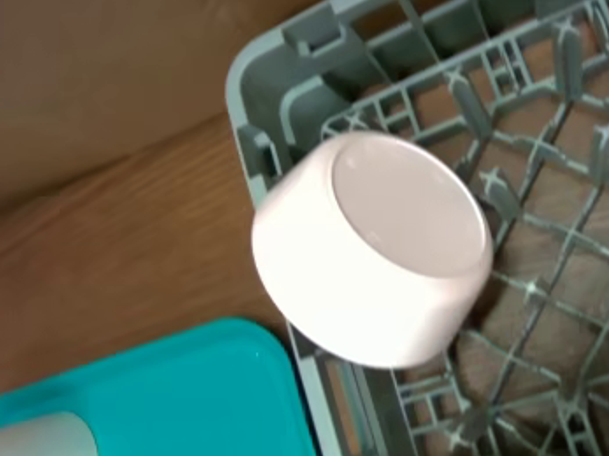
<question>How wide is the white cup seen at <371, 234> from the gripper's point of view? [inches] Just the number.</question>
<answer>4.0</answer>
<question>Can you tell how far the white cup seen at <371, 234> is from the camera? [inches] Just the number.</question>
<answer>9.2</answer>
